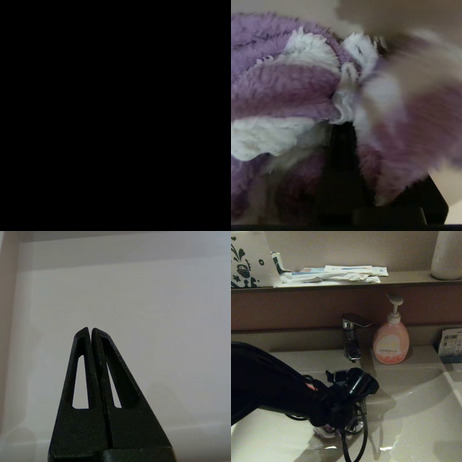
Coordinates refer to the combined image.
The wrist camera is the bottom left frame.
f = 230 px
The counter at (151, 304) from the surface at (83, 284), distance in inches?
around 3.8 inches
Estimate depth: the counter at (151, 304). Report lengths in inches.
around 12.3 inches
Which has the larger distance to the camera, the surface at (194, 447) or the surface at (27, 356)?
the surface at (27, 356)
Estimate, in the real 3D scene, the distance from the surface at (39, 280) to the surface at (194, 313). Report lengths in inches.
around 8.4 inches
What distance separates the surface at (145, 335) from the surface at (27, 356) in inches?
around 5.5 inches
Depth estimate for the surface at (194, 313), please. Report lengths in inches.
around 12.2 inches
